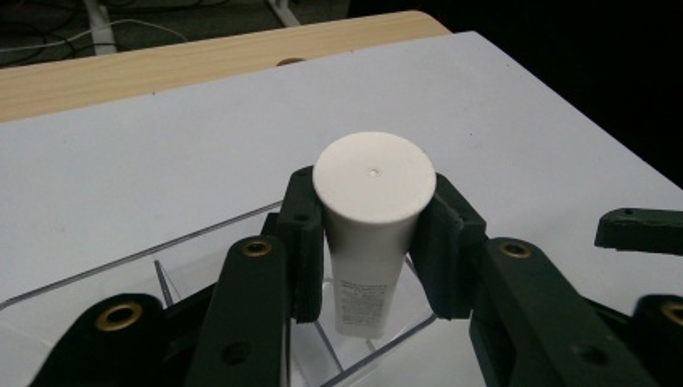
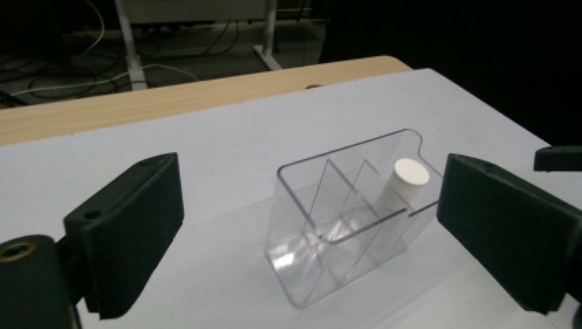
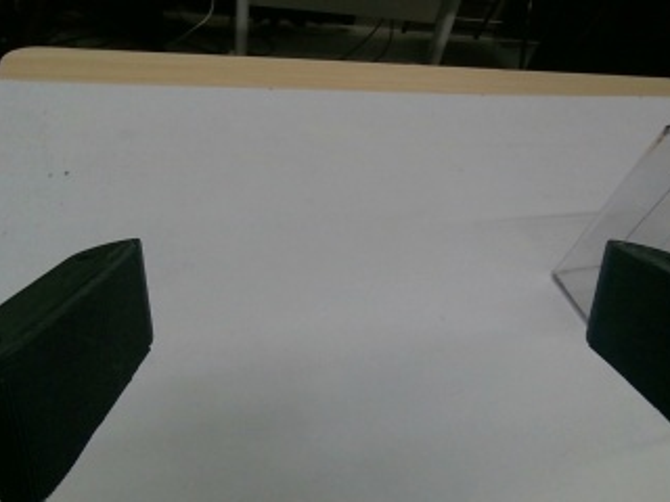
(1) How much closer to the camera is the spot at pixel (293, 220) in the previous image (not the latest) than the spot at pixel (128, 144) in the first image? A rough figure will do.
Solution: 7 cm
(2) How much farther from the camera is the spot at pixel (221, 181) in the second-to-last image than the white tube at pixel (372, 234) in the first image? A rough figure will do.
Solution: 22 cm
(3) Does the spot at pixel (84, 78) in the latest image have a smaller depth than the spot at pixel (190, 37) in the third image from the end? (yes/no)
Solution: Yes
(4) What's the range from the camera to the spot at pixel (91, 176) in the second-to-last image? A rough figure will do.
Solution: 29 cm
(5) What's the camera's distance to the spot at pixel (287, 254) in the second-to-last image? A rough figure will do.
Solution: 22 cm
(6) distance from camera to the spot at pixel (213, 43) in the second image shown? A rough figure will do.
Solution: 189 cm
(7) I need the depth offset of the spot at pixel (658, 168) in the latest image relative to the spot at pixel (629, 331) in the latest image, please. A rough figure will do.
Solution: 12 cm
